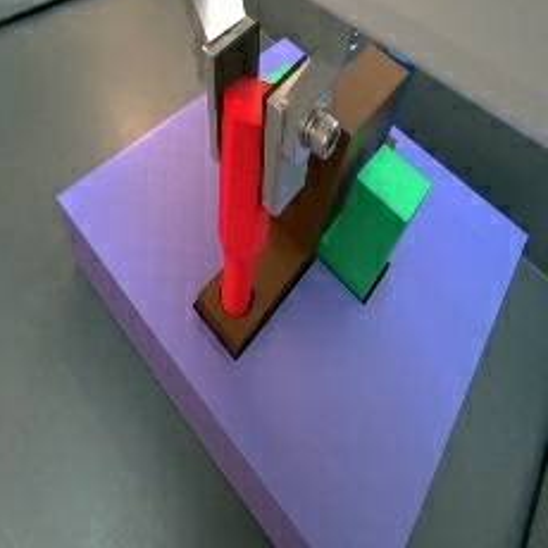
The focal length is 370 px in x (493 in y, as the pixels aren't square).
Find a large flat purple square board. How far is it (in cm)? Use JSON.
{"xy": [165, 299], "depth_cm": 20.6}
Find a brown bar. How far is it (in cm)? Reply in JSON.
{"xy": [296, 237], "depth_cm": 22.0}
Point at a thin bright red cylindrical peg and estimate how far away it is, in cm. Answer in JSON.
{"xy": [244, 203], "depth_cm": 14.7}
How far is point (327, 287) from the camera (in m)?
0.223
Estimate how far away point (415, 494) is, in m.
0.176
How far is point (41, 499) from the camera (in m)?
0.201
